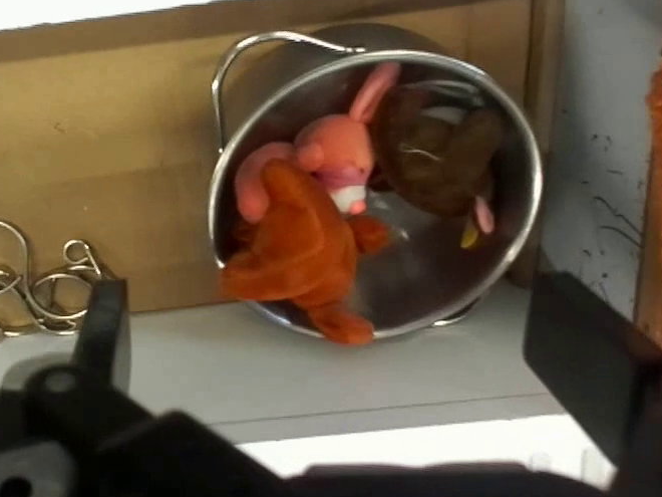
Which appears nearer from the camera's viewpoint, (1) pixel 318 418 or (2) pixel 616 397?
(2) pixel 616 397

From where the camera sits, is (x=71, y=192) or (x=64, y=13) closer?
(x=64, y=13)

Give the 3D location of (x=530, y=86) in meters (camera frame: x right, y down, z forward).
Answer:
(0.077, -0.064, 0.306)

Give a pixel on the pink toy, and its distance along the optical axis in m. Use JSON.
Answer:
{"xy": [336, 148], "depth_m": 0.282}

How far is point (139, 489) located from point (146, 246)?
0.243 m

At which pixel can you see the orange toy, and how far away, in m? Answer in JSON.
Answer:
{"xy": [296, 244], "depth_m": 0.260}

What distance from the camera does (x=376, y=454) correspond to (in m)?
0.270

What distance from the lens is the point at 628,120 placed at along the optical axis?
10.10 inches

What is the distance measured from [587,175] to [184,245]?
0.537 feet

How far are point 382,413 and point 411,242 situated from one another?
0.073m

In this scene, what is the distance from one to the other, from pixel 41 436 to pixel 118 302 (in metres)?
0.038

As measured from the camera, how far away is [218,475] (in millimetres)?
85

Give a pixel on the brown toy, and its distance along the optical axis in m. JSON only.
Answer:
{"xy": [442, 173], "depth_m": 0.279}

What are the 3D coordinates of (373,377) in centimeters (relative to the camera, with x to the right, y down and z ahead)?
(1.6, 5.0, 29.7)

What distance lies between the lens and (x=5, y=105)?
0.280m

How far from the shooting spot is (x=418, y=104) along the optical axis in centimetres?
27.2

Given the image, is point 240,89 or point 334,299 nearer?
point 240,89

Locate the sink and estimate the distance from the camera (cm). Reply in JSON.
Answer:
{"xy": [52, 112], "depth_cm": 28.4}

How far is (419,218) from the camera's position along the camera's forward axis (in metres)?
0.312

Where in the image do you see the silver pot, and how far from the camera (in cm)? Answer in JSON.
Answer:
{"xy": [401, 282], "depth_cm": 31.2}

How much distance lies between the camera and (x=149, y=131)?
29.4 cm

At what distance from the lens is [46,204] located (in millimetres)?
302
